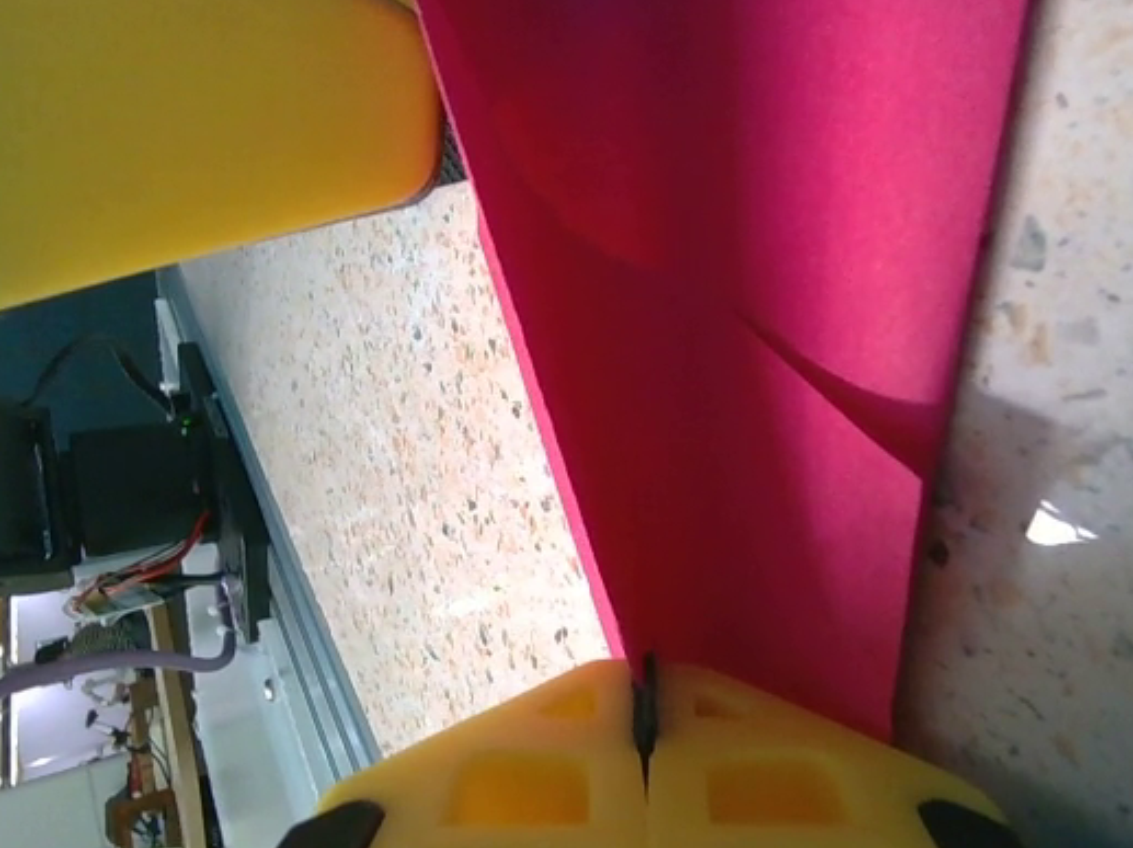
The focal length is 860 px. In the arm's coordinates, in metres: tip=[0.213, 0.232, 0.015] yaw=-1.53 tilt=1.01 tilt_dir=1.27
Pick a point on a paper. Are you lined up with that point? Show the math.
Paper: at (728, 69)
Spot straight below the gripper: (724, 681)
Gap right in the image: about 0.008 m
Gap up in the image: about 0.065 m
Image right, in the arm's axes = (cos(yaw), sin(yaw)) = (cos(-1.53), sin(-1.53)) = (0.041, -0.999)
Image up, in the arm's axes = (-sin(yaw), cos(yaw)) = (0.999, 0.041)
Move = gap right * image right + gap up * image up = 0.008 * (0.041, -0.999) + 0.065 * (0.999, 0.041) = (0.065, -0.005) m
New position = tip + move = (0.213, 0.232) + (0.065, -0.005) = (0.278, 0.227) m
Length of the move = sqrt(0.065^2 + (-0.005)^2) = 0.065 m
Lined up (within 0.02 m)? 0.065 >= 0.02, so no
